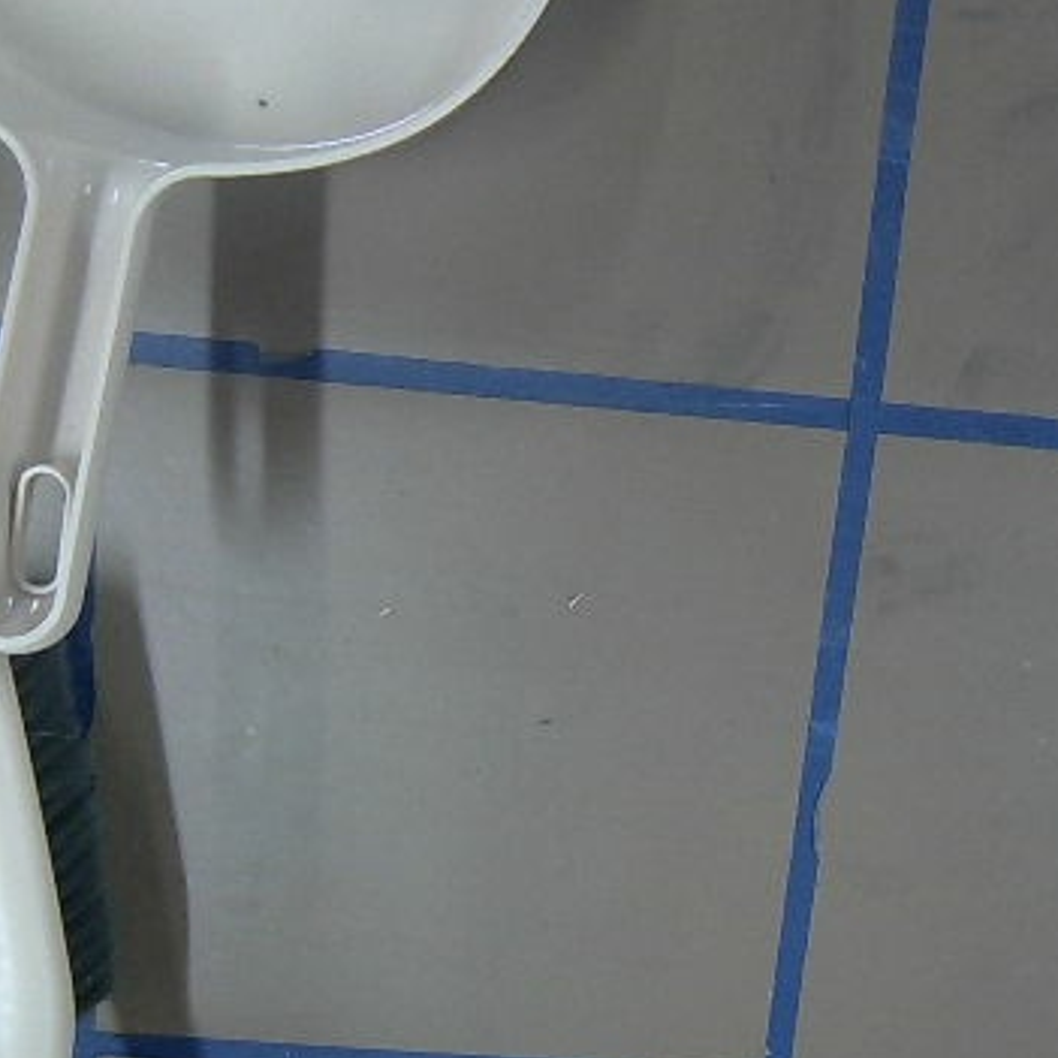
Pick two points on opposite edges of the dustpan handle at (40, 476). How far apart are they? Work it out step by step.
Real size ≈ 13.2 cm
Edge pixels: (13, 653), (89, 159)
Apparent size = √((89 − 13)² + (653 − 159)²) = 500 px
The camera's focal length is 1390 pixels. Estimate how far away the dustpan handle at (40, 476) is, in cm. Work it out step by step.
Distance from the camera = focal length × real size ÷ apparent size = 1390 × 13.2 ÷ 500 = 36.7 cm
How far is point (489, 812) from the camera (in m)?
0.471
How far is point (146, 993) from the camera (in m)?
0.483
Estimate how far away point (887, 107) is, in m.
0.419
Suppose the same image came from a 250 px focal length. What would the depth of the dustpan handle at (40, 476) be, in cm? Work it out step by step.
Distance from the camera = focal length × real size ÷ apparent size = 250 × 13.2 ÷ 500 = 6.6 cm
